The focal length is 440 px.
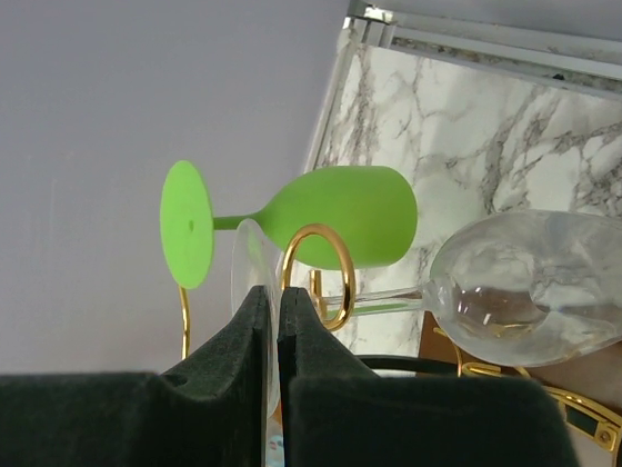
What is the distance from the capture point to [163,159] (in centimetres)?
47.9

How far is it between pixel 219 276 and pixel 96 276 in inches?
6.28

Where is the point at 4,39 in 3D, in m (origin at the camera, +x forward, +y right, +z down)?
(0.354, -0.254, -0.161)

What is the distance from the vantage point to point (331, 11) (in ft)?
1.691

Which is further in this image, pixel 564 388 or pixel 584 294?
pixel 564 388

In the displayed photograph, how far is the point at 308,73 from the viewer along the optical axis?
0.534 metres

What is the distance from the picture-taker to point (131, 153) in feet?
1.497

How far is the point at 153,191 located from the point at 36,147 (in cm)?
12.4

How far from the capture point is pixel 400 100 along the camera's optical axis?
459 millimetres

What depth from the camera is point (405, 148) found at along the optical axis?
45.5 centimetres

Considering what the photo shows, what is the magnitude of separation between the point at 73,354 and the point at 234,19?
17.02 inches

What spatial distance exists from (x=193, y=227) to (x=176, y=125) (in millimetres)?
261

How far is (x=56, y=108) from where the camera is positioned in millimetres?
397

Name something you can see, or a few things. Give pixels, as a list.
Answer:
- clear wine glass [540,300]
- green glass [331,216]

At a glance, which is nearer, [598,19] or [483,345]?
[483,345]

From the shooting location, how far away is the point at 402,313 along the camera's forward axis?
0.462m

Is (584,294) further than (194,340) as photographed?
No

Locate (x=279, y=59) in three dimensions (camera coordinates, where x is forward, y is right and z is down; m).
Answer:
(0.504, -0.037, -0.200)
